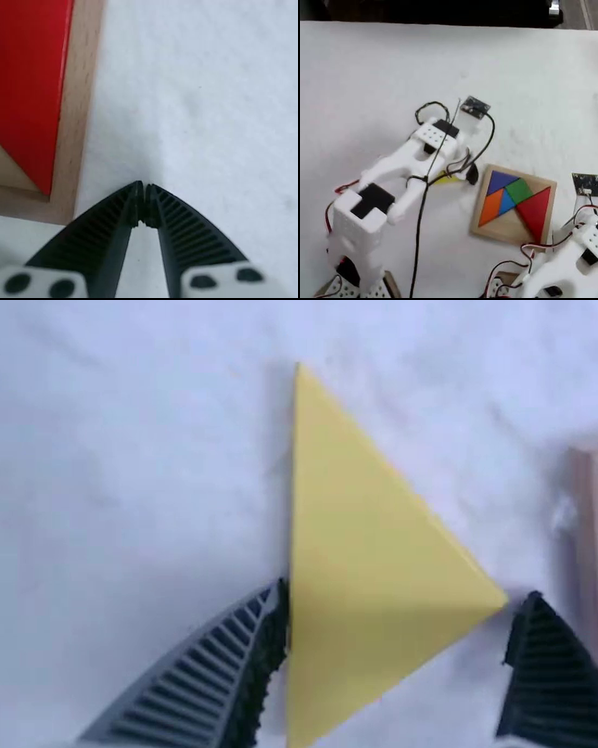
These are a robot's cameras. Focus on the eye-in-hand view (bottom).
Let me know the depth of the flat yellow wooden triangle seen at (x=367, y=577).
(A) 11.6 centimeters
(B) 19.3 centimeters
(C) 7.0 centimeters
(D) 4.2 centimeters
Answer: A
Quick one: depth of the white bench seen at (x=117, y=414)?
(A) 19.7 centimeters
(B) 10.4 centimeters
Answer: B
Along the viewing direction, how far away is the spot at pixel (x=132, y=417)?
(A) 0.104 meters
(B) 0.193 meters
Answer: A
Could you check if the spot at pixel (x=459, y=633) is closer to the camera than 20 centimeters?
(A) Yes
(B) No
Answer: A
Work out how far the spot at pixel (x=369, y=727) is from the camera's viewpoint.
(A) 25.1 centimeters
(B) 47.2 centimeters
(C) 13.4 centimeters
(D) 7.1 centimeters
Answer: C
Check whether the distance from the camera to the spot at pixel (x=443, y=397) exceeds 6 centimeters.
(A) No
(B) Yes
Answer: B
